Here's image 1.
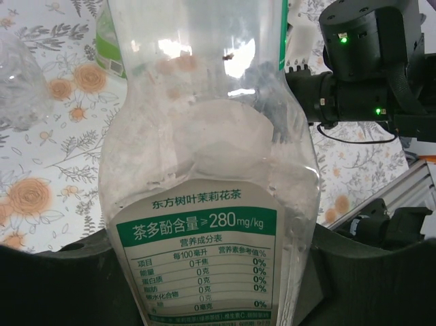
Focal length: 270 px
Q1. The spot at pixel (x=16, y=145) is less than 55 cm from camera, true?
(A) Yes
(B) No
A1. A

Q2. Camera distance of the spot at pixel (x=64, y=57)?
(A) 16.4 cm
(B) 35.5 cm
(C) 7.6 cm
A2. B

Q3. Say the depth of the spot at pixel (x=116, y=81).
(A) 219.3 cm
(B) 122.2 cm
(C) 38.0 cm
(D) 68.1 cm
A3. C

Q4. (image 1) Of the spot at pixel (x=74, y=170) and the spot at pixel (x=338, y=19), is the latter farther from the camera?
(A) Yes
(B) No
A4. B

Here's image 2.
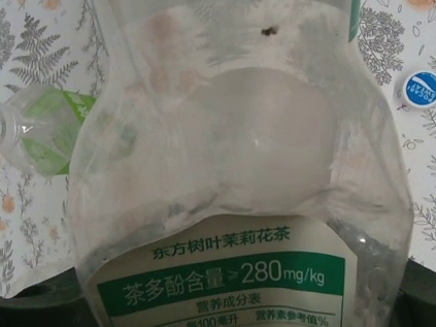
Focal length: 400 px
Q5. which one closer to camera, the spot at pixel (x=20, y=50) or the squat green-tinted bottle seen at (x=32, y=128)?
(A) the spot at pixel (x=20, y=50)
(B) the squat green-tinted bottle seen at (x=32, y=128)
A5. B

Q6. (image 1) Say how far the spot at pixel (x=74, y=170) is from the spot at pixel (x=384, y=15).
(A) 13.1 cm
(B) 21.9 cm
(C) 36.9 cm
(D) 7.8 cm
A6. C

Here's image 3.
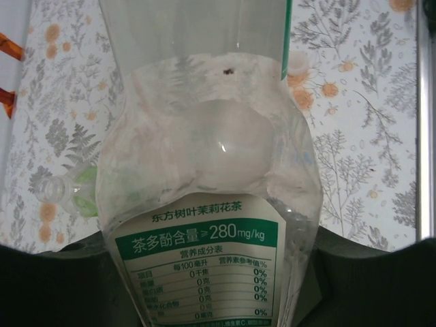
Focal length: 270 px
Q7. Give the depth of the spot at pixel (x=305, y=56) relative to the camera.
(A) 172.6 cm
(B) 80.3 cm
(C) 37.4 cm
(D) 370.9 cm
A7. C

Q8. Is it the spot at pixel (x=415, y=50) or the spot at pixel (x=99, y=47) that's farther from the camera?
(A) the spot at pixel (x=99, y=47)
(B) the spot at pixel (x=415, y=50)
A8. A

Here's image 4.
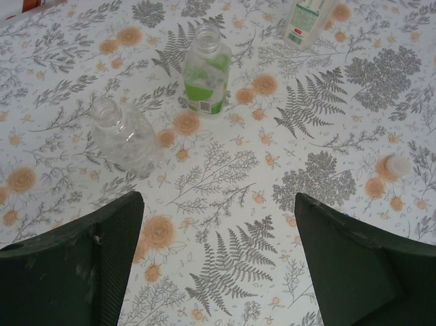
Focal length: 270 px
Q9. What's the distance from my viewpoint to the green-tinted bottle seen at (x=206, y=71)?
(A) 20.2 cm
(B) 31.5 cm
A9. B

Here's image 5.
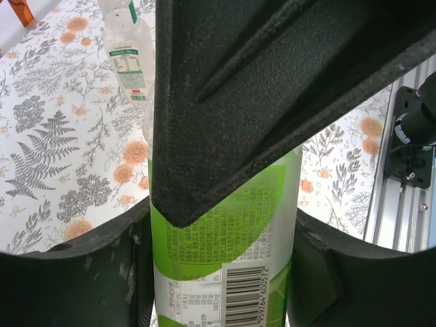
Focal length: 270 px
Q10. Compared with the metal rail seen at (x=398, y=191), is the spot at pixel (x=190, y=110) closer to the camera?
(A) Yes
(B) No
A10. A

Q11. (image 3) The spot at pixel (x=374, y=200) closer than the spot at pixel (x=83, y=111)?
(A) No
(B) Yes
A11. B

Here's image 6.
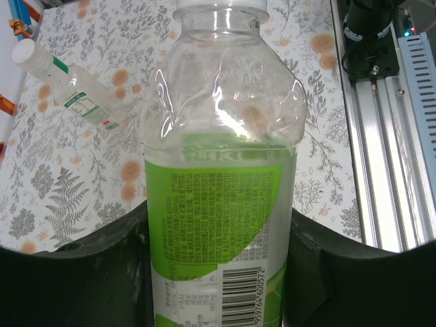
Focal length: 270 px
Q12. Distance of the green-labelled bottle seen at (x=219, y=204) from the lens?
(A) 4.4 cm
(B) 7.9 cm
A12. B

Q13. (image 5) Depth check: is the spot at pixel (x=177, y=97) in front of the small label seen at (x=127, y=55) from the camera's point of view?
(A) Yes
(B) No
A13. A

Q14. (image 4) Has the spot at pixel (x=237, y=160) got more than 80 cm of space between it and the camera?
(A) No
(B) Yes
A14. A

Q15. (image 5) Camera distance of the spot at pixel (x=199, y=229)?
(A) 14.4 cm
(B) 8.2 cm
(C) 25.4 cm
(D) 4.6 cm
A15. B

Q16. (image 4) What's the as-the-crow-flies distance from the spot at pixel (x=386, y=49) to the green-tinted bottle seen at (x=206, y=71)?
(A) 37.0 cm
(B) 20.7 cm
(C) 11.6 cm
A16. A

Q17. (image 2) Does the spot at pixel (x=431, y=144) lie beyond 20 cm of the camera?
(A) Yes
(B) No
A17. A

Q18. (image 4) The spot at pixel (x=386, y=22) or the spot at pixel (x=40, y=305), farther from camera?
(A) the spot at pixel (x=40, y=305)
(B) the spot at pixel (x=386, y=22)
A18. B

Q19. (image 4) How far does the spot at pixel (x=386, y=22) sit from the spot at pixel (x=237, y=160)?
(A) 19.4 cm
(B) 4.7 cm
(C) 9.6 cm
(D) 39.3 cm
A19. D

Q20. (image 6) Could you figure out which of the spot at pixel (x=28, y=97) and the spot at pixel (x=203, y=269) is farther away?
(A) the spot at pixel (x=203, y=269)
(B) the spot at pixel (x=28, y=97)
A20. B

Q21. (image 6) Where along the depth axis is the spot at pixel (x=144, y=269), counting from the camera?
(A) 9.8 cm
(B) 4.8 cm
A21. A

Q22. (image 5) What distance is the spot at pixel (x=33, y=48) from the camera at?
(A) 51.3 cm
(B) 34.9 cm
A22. A

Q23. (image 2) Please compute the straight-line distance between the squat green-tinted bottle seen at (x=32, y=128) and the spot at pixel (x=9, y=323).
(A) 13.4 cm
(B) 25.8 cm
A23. B

